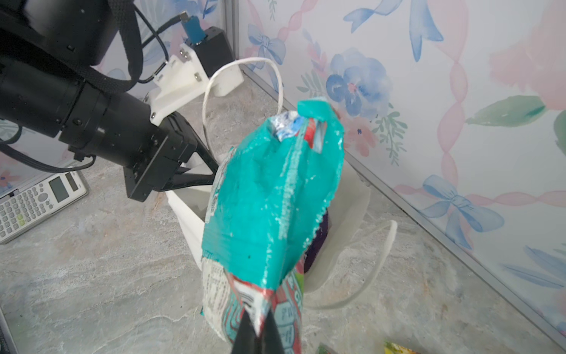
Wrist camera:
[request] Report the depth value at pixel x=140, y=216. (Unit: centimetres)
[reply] It's 50.7 cm away.
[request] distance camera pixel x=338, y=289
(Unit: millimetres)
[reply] Roughly 502 mm from the viewpoint.
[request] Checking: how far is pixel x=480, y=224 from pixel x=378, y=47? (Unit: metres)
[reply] About 0.386 m.
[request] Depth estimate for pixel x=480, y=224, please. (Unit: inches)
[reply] That's 21.6 in.
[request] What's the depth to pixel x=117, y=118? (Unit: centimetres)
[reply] Around 19.1 cm.
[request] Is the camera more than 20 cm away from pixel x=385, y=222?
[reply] Yes.
